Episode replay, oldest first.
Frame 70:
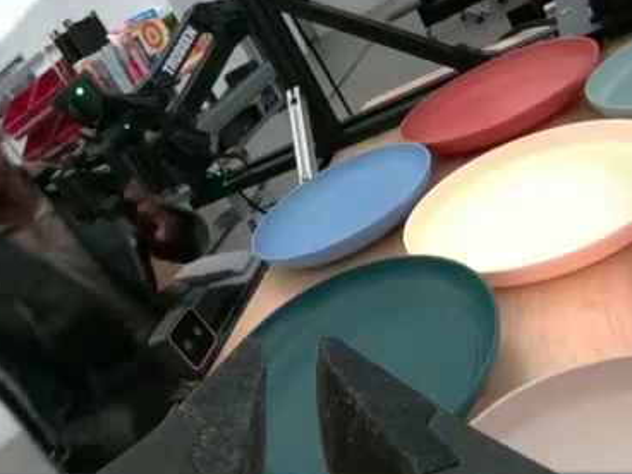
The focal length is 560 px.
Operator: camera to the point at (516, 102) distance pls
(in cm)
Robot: roughly 59.0cm
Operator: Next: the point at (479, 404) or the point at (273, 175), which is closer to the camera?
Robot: the point at (479, 404)
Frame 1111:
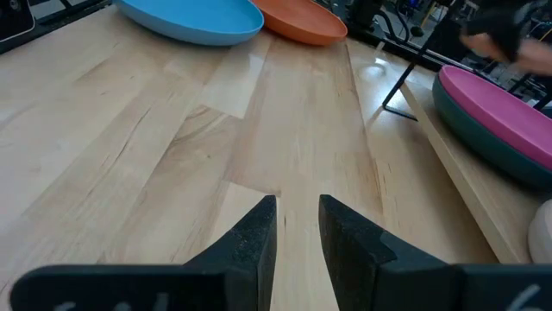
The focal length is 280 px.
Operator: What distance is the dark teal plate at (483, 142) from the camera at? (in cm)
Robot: roughly 24.3cm
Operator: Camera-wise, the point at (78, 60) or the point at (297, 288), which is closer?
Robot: the point at (297, 288)
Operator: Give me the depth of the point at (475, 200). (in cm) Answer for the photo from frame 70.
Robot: roughly 48.6cm
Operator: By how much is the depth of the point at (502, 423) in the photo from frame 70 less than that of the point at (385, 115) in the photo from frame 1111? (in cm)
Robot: 9.8cm
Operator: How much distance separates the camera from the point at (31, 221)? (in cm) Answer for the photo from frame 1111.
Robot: roughly 14.4cm
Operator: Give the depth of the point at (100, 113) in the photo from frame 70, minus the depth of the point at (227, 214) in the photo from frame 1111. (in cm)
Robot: 61.1cm
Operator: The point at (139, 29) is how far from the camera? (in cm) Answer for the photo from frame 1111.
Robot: roughly 31.0cm
